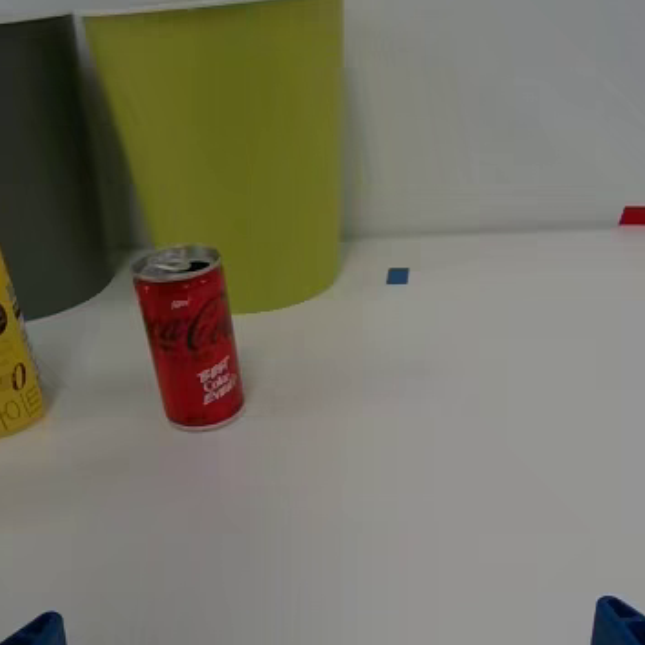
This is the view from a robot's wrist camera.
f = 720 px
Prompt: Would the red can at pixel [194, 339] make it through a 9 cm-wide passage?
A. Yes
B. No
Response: A. Yes

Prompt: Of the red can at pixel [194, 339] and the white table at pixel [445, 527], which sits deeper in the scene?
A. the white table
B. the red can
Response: B. the red can

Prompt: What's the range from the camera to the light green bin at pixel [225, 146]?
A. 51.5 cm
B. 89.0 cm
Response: A. 51.5 cm

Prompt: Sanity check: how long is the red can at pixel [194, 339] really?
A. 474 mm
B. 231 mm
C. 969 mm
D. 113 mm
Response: D. 113 mm

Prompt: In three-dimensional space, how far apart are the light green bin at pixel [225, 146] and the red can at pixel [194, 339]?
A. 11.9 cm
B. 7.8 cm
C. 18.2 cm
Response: C. 18.2 cm

